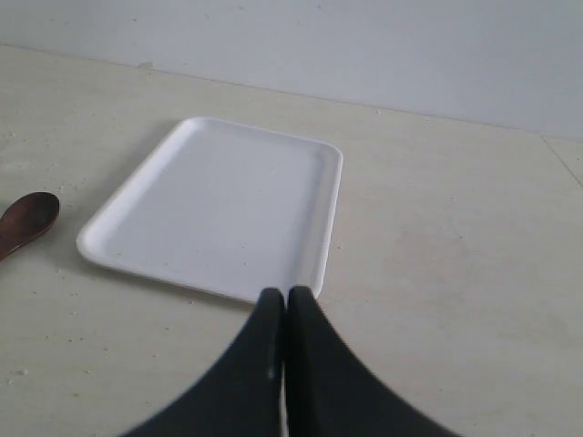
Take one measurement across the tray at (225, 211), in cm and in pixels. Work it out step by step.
Real span ≈ 19.7 cm
Edge pixels: (121, 186), (331, 231)
Apparent span = √((331 − 121)² + (231 − 186)²) = 215 px
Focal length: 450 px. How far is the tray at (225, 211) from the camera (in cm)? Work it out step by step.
Distance = focal length × real span ÷ apparent span = 450 × 19.7 ÷ 215 = 41.2 cm
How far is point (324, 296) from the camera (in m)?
0.353
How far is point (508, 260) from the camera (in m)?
0.424
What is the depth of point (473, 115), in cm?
66.3
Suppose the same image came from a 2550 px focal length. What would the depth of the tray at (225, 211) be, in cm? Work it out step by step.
Distance = focal length × real span ÷ apparent span = 2550 × 19.7 ÷ 215 = 233.7 cm
